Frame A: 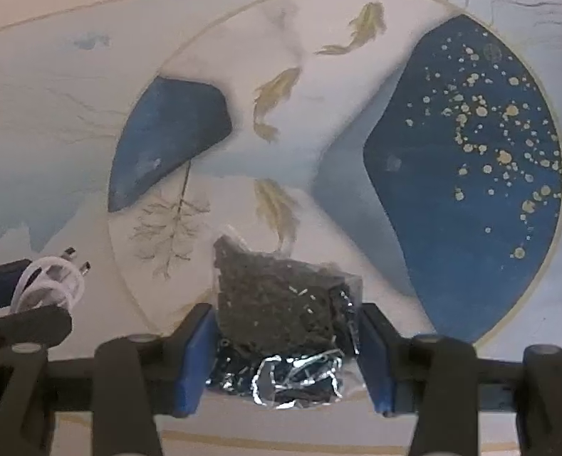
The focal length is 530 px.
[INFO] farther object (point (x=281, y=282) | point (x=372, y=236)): Point (x=372, y=236)
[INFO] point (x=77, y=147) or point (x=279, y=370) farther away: Point (x=77, y=147)
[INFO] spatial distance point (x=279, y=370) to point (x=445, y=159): 15.7 cm
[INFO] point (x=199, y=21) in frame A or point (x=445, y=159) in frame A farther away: Point (x=199, y=21) in frame A
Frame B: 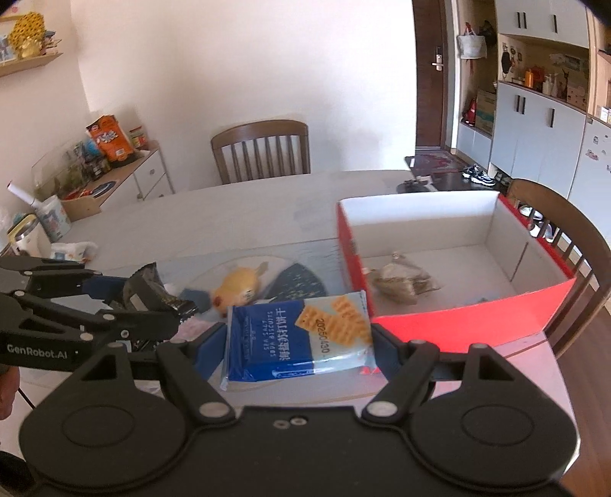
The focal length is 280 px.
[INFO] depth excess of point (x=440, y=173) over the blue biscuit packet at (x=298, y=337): 221.3 cm
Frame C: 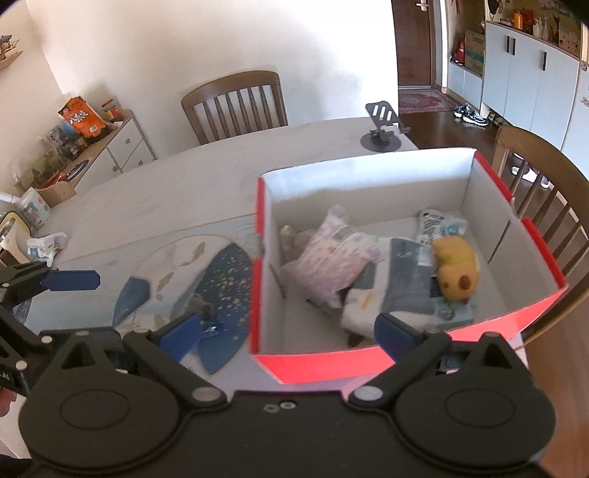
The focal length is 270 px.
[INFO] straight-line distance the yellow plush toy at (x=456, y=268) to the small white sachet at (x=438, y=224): 11.1 cm
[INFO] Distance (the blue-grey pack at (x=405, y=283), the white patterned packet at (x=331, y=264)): 7.0 cm
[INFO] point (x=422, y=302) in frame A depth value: 22.6 cm
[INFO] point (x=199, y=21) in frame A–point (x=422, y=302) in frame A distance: 22.6 cm
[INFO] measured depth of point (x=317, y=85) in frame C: 107.4 cm
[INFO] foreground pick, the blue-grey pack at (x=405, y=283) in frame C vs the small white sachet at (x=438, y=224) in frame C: The blue-grey pack
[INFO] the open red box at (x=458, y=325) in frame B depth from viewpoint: 24.1 cm
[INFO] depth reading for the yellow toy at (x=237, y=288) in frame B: 36.7 cm
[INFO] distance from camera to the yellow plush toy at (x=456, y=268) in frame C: 22.4 cm
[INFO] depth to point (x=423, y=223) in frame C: 33.5 cm
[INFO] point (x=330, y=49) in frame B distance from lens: 98.4 cm
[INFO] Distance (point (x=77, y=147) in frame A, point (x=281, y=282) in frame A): 21.3 cm
